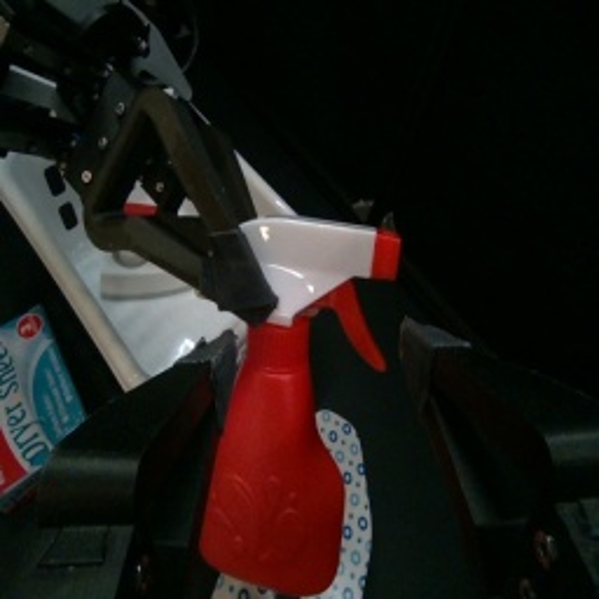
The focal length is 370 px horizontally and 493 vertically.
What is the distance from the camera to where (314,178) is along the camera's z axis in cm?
58.2

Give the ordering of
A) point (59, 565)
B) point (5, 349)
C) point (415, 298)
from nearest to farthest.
point (59, 565)
point (5, 349)
point (415, 298)

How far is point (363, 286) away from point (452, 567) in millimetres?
269

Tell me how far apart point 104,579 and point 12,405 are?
1.119 ft

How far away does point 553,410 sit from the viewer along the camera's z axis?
7.9 centimetres

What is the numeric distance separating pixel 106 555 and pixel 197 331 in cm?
37.0

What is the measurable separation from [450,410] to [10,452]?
35.3 centimetres

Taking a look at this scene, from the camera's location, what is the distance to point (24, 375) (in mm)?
339

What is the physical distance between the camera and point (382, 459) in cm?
40.1

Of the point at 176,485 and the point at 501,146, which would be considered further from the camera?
the point at 501,146

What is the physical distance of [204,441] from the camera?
0.117m

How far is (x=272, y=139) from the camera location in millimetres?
625

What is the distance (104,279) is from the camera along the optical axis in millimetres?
411

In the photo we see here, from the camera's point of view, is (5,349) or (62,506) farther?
(5,349)

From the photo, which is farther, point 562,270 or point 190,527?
point 562,270

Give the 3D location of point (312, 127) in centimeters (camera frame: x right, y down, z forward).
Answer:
(1.7, -19.6, 56.4)

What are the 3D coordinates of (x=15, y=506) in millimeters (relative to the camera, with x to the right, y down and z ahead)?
(-243, 133, 309)

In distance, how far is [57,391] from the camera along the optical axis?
0.339 metres

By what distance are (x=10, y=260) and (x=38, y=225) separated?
0.531 ft

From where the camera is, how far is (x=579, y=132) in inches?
12.60

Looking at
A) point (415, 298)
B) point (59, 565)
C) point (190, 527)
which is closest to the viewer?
point (59, 565)

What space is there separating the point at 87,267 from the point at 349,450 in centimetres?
33.6

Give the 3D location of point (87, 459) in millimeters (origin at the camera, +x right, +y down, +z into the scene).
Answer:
(-43, 24, 73)
